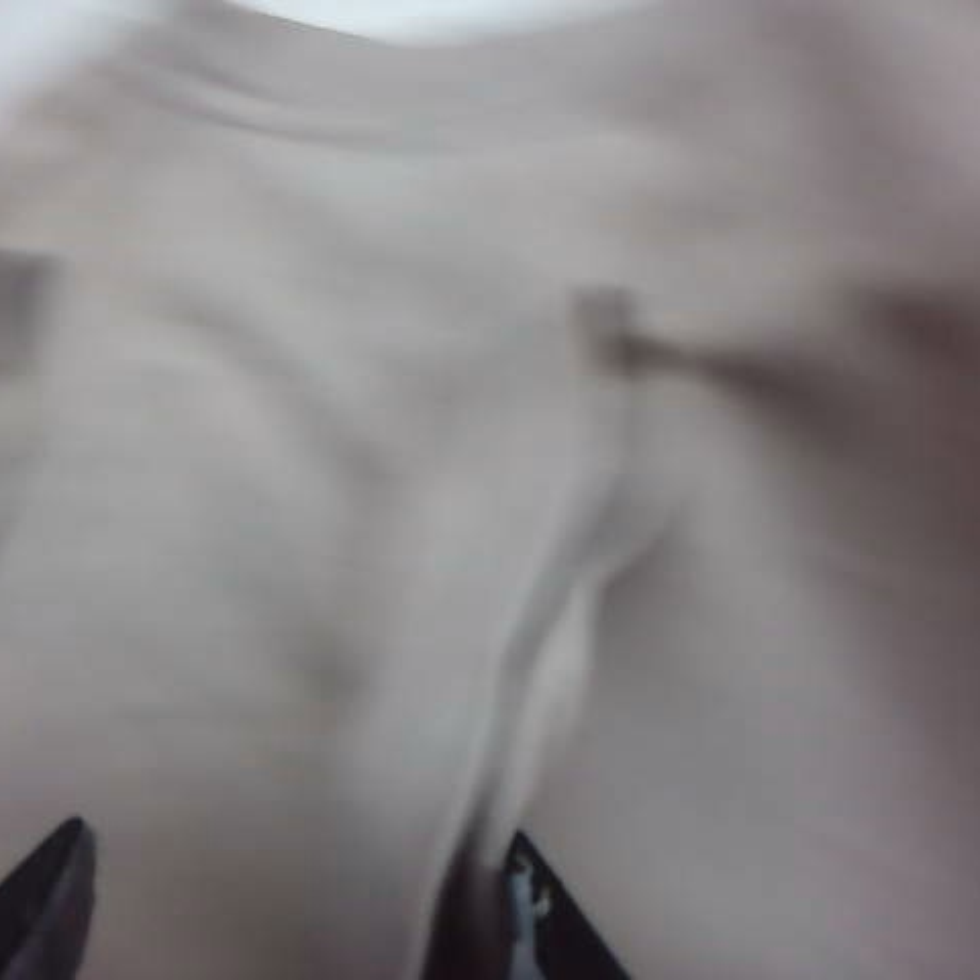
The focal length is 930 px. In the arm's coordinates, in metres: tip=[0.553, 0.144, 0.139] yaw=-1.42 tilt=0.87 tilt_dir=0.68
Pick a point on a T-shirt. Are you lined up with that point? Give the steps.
T-shirt: at (370, 513)
Going straight down, the gripper lands at: (591, 765)
Gap right in the picture ≈ -0.047 m
Gap up in the picture ≈ 0.049 m
Picture right, in the arm's axes = (cos(yaw), sin(yaw)) = (cos(-1.42), sin(-1.42)) = (0.150, -0.989)
Picture up, in the arm's axes = (-sin(yaw), cos(yaw)) = (0.989, 0.150)
Move = gap right × picture right + gap up × picture up = -0.047 × (0.150, -0.989) + 0.049 × (0.989, 0.150) = (0.041, 0.054) m
New position = tip + move = (0.553, 0.144) + (0.041, 0.054) = (0.594, 0.198) m
Distance to move = √(0.041² + 0.054²) = 0.068 m
Lined up (within 0.02 m)? 0.068 ≥ 0.02, so no
